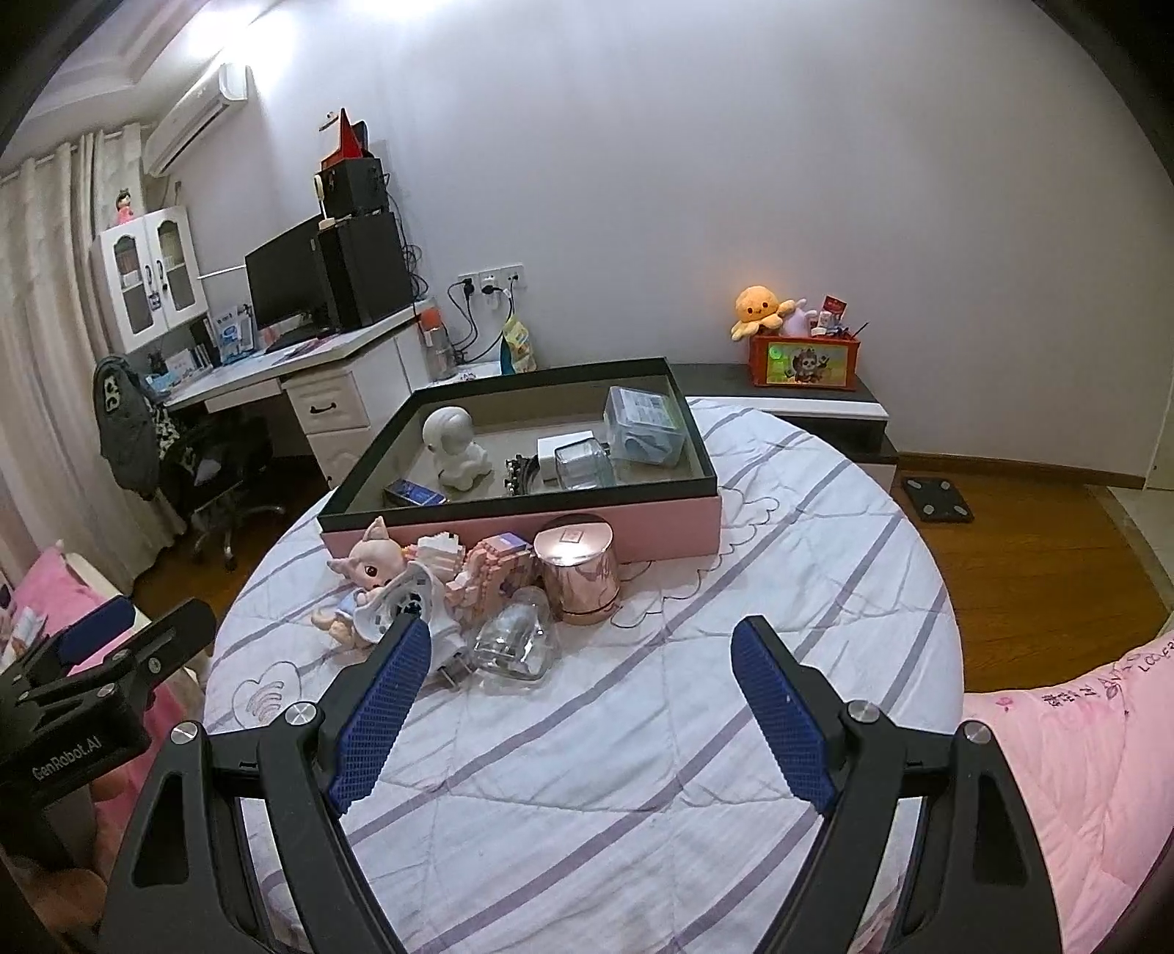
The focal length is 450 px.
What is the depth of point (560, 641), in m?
0.25
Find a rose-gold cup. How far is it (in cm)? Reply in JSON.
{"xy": [580, 571], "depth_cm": 24.0}
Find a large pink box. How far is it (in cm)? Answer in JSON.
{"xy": [662, 511], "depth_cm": 27.4}
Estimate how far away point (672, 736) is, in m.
0.19
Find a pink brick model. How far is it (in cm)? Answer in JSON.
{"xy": [503, 564], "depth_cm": 25.1}
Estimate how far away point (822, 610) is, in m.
0.23
